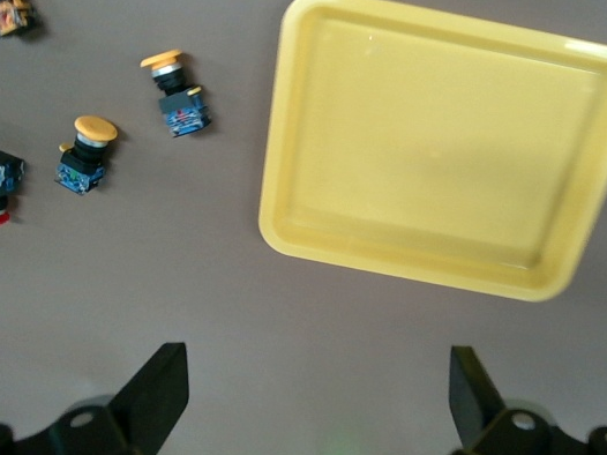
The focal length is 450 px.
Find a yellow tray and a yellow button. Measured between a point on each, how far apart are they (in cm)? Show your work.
Yellow tray: at (444, 150), depth ≈ 45.7 cm
Yellow button: at (92, 127), depth ≈ 44.4 cm
Gap in the image plane ≈ 35.5 cm
Depth gap = 45.7 - 44.4 = 1.3 cm
Straight-line distance = sqrt(gap in the image plane^2 + depth gap^2) = sqrt(35.5^2 + 1.3^2) = 35.5 cm
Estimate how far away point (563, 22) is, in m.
0.41
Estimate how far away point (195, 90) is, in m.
0.43
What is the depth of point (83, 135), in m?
0.44
